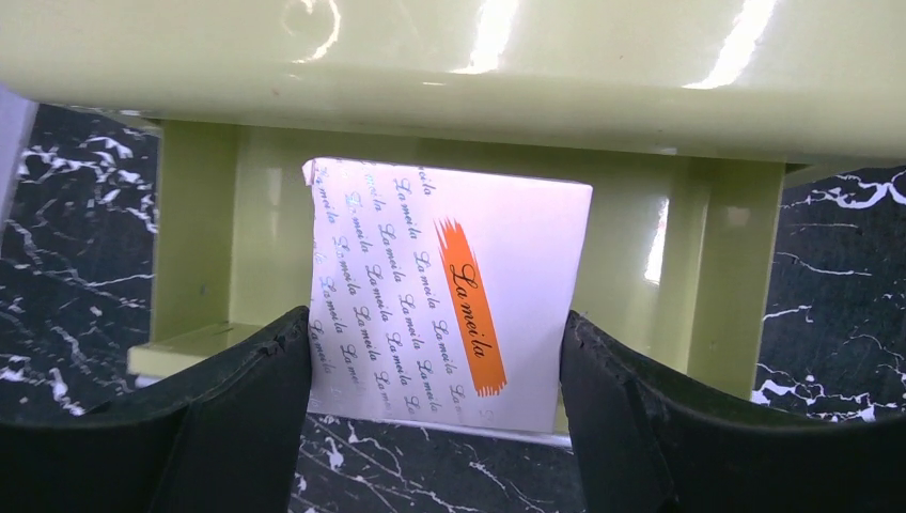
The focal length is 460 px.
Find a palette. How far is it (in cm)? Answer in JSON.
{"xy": [450, 289], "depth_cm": 13.0}
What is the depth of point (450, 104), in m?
0.13
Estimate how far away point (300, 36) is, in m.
0.12
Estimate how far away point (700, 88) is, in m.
0.12
